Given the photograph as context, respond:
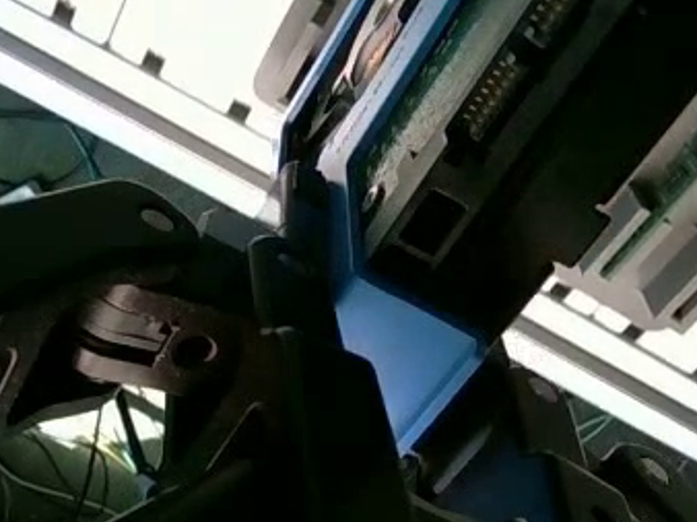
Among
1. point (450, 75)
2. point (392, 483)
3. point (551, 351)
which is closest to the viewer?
point (392, 483)

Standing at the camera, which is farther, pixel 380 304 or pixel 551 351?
pixel 551 351

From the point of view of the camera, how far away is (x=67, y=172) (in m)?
1.301

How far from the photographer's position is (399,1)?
19.0 cm

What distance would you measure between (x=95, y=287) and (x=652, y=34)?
74mm

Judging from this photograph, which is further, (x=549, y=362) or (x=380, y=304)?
(x=549, y=362)

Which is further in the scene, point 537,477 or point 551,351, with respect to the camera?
point 551,351

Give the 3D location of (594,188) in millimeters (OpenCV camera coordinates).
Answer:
(33, -9, 111)

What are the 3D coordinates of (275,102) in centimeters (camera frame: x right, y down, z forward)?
(-2.9, -6.3, 32.7)

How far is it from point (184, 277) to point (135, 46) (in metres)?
0.247

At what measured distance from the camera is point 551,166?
0.110m

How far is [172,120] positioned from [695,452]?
29.2 cm

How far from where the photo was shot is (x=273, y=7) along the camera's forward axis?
320 millimetres

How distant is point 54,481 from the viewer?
5.190ft

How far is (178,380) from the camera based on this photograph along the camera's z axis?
11.0 cm

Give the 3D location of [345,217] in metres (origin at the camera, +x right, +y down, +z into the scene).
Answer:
(-0.001, -0.007, 0.134)

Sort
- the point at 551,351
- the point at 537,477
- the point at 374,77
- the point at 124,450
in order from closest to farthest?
the point at 537,477
the point at 374,77
the point at 551,351
the point at 124,450

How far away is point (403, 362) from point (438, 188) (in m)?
0.027

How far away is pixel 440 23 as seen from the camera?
14.3 cm

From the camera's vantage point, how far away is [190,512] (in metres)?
0.075

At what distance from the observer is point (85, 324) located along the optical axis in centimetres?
10.4

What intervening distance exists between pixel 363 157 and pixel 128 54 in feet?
0.701

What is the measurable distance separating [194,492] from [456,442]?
0.060 m
